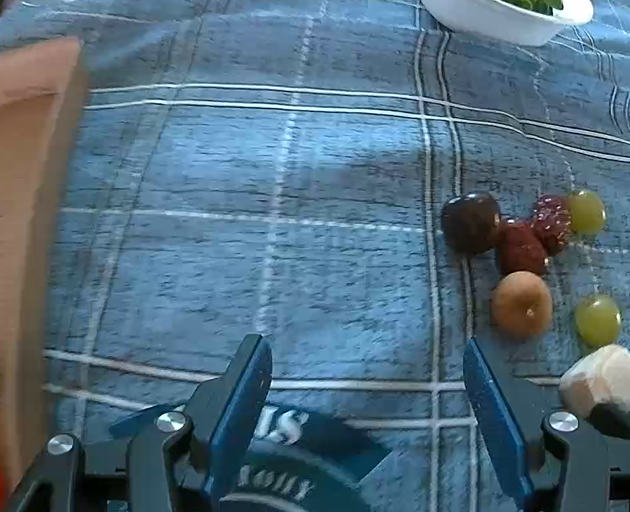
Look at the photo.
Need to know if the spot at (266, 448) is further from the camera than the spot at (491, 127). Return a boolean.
false

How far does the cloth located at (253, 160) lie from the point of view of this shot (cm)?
18.7 centimeters

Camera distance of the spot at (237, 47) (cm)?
22.1 centimeters

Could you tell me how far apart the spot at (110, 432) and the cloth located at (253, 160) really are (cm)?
13.5 centimeters

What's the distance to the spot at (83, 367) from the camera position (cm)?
14.3 centimeters

